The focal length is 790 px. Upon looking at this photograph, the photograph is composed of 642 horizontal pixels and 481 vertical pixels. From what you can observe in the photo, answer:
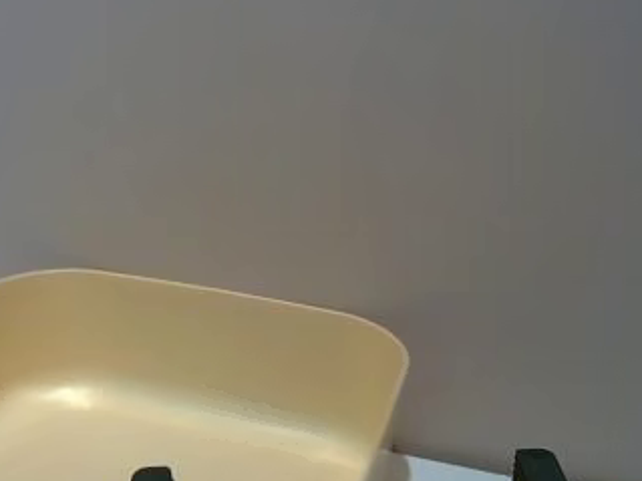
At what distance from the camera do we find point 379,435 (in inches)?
14.02

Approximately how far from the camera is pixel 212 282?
47.4 centimetres

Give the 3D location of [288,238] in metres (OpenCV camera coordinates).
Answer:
(-0.018, 0.000, 0.452)

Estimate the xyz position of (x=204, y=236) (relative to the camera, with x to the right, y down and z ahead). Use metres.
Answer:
(-0.068, -0.002, 0.466)

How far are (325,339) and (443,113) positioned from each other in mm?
139

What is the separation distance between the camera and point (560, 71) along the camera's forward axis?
0.390m

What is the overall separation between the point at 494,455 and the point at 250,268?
0.592 ft

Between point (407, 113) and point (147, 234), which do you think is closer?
point (407, 113)

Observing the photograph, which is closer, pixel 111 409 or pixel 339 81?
pixel 339 81

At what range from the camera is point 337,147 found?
1.410 feet

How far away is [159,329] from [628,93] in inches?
11.28

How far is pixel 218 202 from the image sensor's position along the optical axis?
0.457 metres

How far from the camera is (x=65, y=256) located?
49.7 centimetres

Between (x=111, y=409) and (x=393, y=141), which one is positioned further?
(x=111, y=409)

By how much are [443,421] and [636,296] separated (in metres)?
0.130

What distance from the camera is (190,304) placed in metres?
0.463

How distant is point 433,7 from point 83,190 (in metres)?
0.229

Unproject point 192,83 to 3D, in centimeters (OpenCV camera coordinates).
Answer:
(-7.0, -8.5, 44.1)

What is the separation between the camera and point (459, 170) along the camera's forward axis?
0.416 m

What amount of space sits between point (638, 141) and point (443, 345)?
0.149 m

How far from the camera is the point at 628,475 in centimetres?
43.7
